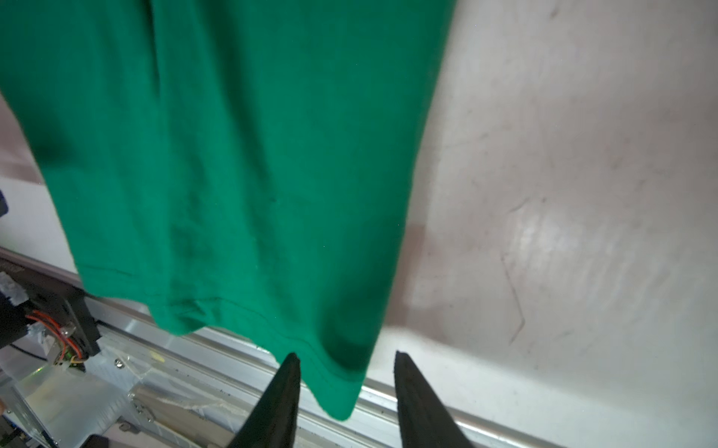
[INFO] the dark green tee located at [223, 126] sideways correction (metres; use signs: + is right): -0.04
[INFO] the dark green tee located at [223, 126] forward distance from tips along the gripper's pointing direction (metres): 0.03
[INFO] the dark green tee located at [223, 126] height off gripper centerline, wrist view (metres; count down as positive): -0.08
